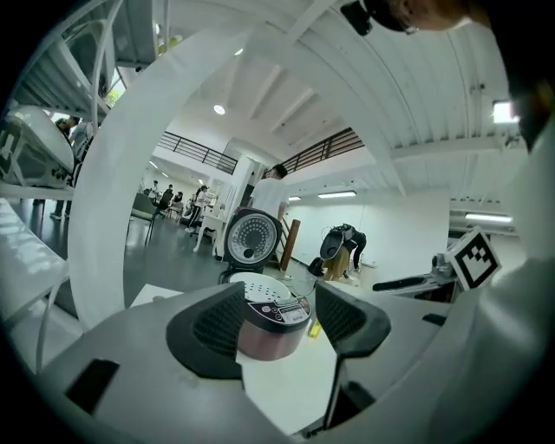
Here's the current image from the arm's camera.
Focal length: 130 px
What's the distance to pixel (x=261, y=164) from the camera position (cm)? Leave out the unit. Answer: 618.6
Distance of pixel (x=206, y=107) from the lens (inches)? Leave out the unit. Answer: 161.0
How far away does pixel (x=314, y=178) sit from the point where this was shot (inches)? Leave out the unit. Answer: 124.3
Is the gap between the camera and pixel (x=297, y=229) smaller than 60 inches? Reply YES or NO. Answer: NO.
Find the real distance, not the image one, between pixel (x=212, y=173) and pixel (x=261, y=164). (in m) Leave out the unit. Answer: 2.372
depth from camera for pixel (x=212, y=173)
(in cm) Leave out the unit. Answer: 507.7
